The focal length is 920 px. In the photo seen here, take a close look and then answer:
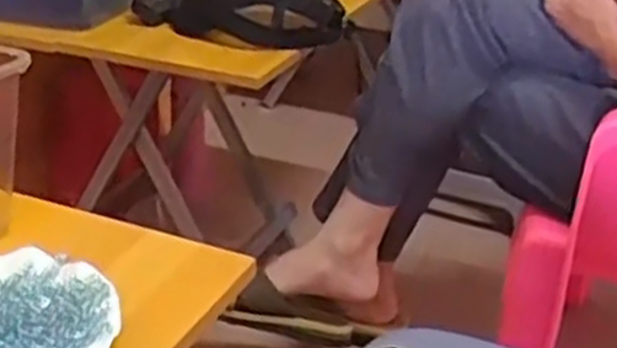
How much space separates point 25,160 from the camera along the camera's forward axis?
68.61 inches

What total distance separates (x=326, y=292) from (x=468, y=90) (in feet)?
1.166

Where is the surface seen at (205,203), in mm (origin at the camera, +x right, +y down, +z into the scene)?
(-185, 53, 1642)

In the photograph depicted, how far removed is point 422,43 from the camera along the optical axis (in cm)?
114.7

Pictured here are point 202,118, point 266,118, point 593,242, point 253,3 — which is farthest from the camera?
point 266,118

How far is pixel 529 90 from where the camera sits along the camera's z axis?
46.34 inches

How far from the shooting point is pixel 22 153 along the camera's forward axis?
1.730 meters

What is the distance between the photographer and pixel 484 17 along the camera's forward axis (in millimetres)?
1144

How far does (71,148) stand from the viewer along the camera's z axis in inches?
69.21

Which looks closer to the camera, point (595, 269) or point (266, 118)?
point (595, 269)

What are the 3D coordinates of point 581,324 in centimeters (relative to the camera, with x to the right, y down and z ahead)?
(49.6, 27.2, 176.9)

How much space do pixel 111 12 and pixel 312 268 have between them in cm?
45.6

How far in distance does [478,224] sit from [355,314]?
479 mm

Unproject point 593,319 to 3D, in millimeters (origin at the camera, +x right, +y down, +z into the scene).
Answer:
(513, 262, 1759)

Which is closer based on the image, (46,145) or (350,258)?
(350,258)

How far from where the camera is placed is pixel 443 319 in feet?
5.635

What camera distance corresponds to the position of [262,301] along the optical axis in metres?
1.298

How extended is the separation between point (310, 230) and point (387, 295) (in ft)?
0.878

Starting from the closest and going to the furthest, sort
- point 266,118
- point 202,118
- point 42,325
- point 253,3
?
point 42,325 → point 253,3 → point 202,118 → point 266,118

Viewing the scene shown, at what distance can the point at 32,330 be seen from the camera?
57.1 centimetres

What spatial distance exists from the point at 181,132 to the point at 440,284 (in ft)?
1.963

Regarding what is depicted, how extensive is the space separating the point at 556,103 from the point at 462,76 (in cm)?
11.9
